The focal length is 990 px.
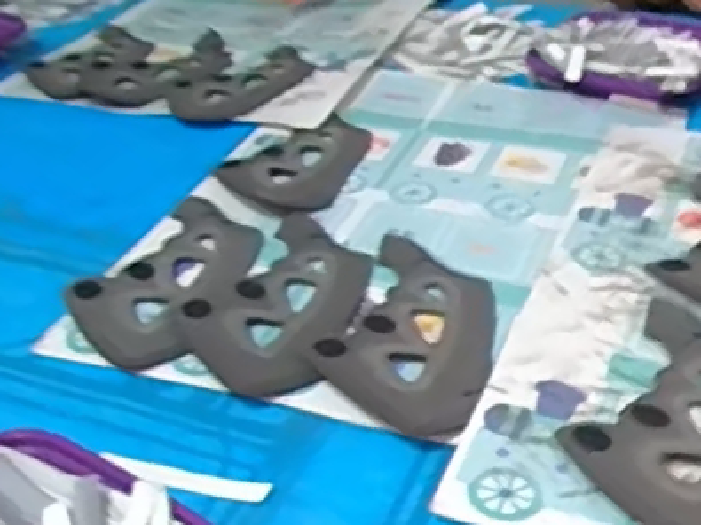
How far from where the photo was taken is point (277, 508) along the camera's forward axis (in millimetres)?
547

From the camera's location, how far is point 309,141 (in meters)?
0.937

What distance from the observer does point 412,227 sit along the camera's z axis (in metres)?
0.798

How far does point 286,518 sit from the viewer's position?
540 millimetres

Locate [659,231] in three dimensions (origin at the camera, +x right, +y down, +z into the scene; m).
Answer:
(0.245, -0.025, 0.786)

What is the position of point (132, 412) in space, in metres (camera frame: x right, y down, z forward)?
(-0.138, 0.095, 0.626)

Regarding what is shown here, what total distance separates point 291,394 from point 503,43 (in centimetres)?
62.9

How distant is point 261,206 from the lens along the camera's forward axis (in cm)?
82.1

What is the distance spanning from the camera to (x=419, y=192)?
2.792 ft

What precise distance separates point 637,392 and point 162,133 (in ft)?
1.745

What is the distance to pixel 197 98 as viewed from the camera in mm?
1020

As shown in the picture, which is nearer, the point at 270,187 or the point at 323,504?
the point at 323,504

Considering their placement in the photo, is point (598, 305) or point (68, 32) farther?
point (68, 32)

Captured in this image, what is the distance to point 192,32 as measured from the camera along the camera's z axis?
46.97 inches

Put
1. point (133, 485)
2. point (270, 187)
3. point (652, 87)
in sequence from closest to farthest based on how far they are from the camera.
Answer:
point (133, 485) → point (270, 187) → point (652, 87)

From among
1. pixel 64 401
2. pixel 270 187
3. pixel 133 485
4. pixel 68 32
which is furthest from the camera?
pixel 68 32

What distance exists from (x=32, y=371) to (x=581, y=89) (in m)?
0.619

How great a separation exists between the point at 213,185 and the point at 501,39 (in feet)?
1.423

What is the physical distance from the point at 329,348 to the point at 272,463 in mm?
94

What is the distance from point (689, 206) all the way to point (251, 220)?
36.1cm

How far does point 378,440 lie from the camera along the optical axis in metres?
0.589

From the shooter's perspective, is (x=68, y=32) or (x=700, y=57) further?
(x=68, y=32)

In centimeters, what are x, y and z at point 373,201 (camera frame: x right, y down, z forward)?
(1.9, -5.2, 83.5)
